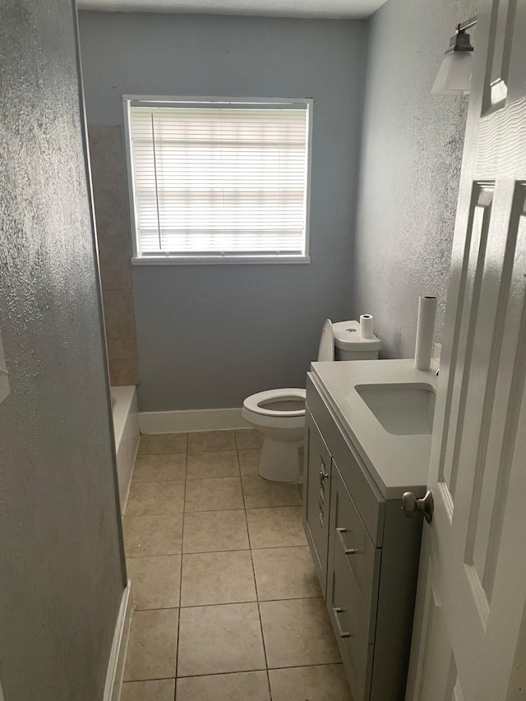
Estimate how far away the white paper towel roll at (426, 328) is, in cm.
205.9
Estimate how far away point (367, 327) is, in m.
2.70
